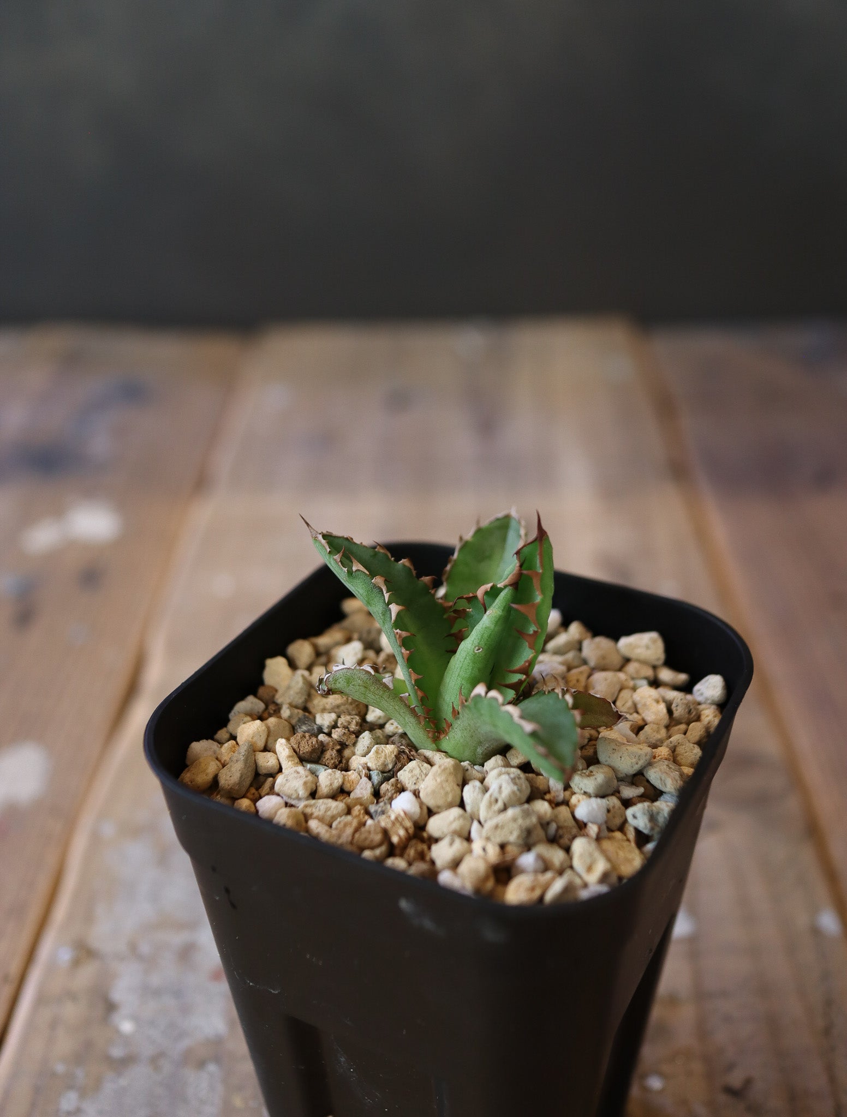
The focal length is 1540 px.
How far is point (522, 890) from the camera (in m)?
0.218
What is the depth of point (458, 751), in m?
0.241
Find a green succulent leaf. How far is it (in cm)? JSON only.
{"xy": [395, 611], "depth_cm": 23.3}
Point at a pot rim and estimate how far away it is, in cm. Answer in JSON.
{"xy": [430, 883], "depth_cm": 20.5}
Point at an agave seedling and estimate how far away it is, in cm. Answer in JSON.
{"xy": [466, 647], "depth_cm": 23.3}
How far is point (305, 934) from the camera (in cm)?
22.5
